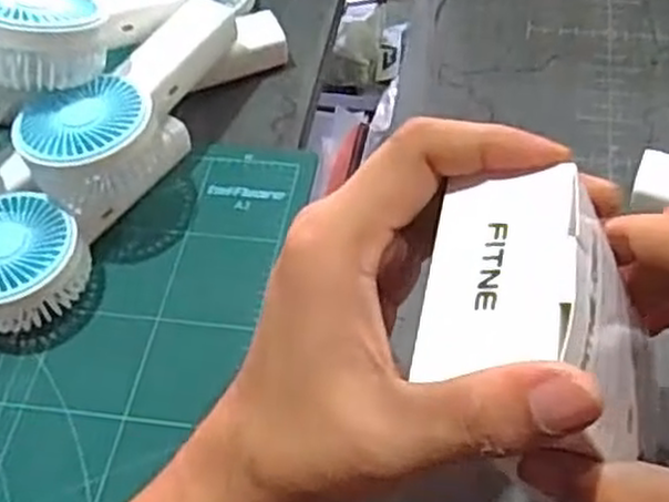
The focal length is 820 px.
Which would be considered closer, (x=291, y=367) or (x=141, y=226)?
(x=291, y=367)

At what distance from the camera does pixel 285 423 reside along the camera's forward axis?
0.243 m

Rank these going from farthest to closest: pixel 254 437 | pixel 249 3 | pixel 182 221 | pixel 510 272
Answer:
1. pixel 249 3
2. pixel 182 221
3. pixel 254 437
4. pixel 510 272

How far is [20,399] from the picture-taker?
405mm

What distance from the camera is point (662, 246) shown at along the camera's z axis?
0.827 ft

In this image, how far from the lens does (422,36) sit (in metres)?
0.503

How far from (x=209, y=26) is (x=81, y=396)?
204 millimetres

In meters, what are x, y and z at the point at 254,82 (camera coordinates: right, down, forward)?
(-0.049, -0.104, 0.502)

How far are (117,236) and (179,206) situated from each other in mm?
35

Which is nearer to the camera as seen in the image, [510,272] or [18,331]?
[510,272]

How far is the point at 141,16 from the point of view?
444 millimetres

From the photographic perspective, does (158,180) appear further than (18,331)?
Yes

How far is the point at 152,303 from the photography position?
42.3 centimetres

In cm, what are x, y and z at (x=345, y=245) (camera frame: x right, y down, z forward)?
(0.3, -0.2, 23.4)

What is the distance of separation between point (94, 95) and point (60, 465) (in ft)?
0.566

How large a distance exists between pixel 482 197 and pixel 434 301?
0.035 meters

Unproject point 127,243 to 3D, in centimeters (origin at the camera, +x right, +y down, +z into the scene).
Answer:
(-10.8, -0.5, 44.4)

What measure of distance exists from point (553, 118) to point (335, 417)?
0.941 ft

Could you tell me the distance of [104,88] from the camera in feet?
1.351

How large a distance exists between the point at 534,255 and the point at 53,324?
11.00 inches

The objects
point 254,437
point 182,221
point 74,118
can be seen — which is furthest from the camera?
point 182,221

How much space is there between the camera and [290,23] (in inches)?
20.32

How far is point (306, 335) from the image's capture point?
23.9 cm
